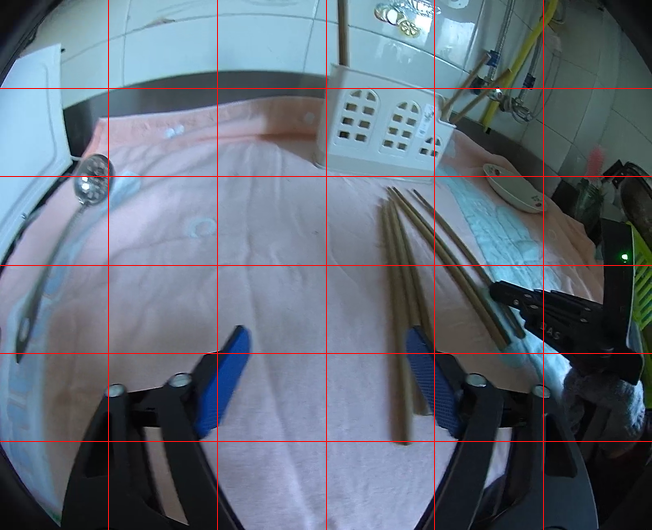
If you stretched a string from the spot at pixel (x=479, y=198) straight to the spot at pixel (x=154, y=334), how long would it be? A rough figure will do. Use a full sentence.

The direct distance between the spot at pixel (x=479, y=198) and the spot at pixel (x=154, y=334) works out to 500mm.

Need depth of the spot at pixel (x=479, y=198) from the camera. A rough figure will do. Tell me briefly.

The depth of the spot at pixel (x=479, y=198) is 392mm.

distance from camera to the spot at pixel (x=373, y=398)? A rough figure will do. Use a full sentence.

Seen from the camera, the spot at pixel (x=373, y=398) lies at a depth of 135mm.

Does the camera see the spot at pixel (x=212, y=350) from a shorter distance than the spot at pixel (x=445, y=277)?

yes

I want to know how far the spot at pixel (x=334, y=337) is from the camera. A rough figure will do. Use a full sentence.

The photo places the spot at pixel (x=334, y=337) at a depth of 160mm.

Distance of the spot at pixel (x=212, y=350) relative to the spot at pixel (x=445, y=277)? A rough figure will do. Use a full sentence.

A string stretched from the spot at pixel (x=445, y=277) to the spot at pixel (x=212, y=350) would measure 204mm.

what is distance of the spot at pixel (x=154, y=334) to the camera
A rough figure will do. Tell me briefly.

The spot at pixel (x=154, y=334) is at a depth of 129mm.

